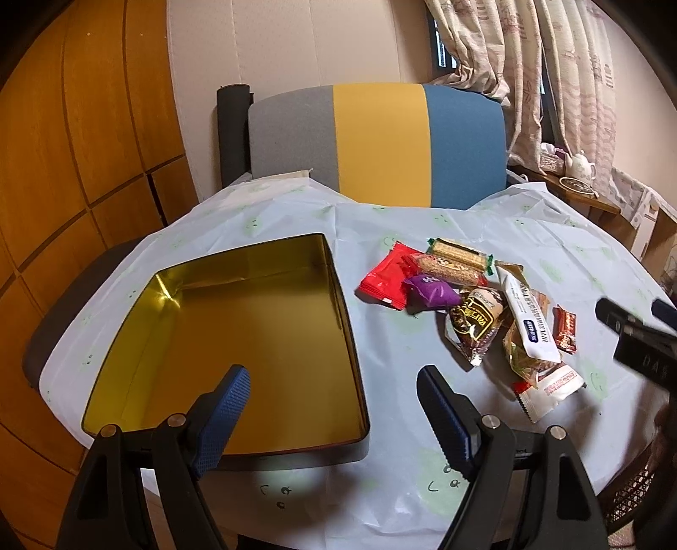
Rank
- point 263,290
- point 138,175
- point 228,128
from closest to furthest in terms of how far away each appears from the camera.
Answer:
point 263,290 → point 138,175 → point 228,128

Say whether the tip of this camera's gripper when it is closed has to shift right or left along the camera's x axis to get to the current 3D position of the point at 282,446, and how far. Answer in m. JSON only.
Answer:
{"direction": "left", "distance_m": 0.043}

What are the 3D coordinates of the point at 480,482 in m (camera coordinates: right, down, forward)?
(0.037, 0.047, 0.045)

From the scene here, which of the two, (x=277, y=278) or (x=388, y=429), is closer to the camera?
(x=388, y=429)

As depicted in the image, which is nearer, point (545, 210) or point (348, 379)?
point (348, 379)

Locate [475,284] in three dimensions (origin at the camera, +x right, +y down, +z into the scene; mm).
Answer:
(188, -15, 303)

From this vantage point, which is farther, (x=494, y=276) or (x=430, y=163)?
(x=430, y=163)

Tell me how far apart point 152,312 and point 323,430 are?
11.79 inches

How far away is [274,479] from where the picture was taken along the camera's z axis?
6.56 inches

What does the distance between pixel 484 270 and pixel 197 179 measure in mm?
1554

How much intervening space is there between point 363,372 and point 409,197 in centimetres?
93.2

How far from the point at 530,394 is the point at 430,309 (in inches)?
6.03

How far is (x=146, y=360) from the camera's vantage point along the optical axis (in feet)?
0.89

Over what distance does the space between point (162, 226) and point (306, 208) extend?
37.33 inches

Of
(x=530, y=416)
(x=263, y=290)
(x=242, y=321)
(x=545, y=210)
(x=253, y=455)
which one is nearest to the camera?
(x=253, y=455)

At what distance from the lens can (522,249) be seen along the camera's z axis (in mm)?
389

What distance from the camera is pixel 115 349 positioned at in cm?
22.8

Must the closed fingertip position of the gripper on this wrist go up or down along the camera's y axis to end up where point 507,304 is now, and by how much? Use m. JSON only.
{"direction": "up", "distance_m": 0.024}

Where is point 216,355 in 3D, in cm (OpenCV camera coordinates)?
(-13.4, 6.9, 27.4)

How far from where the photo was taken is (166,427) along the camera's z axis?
0.210 feet

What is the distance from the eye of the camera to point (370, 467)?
0.17 m

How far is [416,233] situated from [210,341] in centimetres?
36.8

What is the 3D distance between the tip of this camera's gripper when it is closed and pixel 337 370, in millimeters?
124

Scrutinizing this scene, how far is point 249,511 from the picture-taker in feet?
0.48

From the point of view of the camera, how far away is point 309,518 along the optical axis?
14.1 centimetres

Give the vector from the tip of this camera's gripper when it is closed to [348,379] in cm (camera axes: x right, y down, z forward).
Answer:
(1.6, 4.5, 10.8)

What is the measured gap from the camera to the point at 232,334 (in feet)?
0.97
